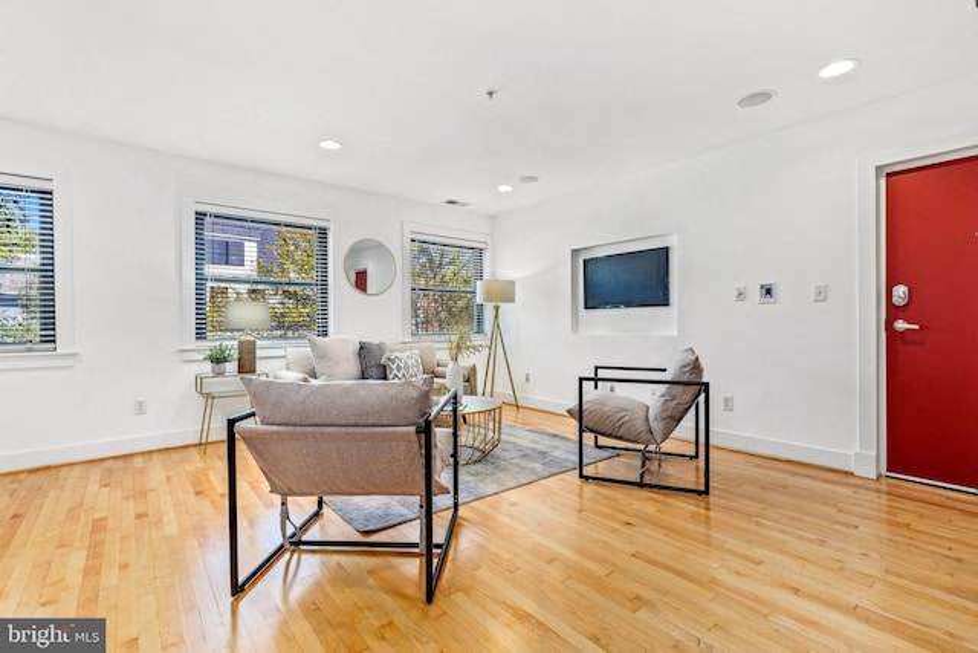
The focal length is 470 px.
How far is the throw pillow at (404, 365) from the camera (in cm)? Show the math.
Edge pixels: (383, 364), (422, 365)
Physical size ≈ 35.6 cm
Apparent size = √((422 - 383)² + (365 - 364)²) = 39 px
Depth = focal length · physical size / apparent size = 470 · 35.6 / 39 = 429.0 cm
